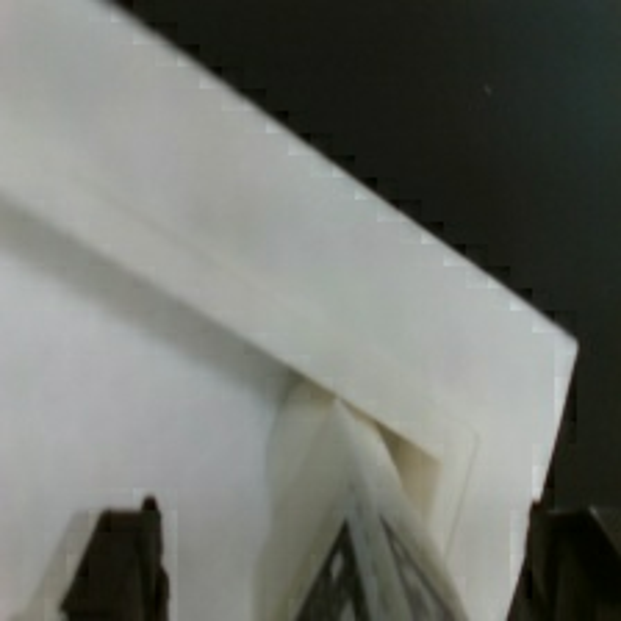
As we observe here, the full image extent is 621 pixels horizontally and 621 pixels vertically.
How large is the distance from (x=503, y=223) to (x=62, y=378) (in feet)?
0.413

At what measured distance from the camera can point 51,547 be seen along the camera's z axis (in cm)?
12.1

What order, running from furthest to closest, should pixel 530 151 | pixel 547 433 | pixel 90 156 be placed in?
1. pixel 530 151
2. pixel 547 433
3. pixel 90 156

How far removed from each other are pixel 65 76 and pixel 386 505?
76mm

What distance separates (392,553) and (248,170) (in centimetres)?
5.0

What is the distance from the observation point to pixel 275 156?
0.091 m

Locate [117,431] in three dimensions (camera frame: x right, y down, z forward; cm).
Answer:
(-5.4, 1.9, 12.0)

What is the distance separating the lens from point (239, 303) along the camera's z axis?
0.093m

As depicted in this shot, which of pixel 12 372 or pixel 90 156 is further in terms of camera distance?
pixel 12 372

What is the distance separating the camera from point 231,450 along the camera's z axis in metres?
0.125

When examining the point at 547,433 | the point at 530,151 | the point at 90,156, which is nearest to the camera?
the point at 90,156

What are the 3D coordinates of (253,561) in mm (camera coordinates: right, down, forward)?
(-18, 43, 130)

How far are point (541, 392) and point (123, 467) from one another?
110mm

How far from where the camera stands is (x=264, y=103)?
117 mm

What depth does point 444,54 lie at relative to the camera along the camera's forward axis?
0.122 m

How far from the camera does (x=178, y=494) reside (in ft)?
0.408

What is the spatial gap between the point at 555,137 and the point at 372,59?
5.7cm

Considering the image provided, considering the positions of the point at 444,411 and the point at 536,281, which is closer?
the point at 444,411

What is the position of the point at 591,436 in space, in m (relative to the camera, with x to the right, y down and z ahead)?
(0.091, 0.024, 0.145)

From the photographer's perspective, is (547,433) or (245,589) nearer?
(547,433)

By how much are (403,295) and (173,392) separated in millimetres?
65

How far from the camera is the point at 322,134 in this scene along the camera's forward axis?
12.0cm

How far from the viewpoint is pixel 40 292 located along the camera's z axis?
11.3 cm
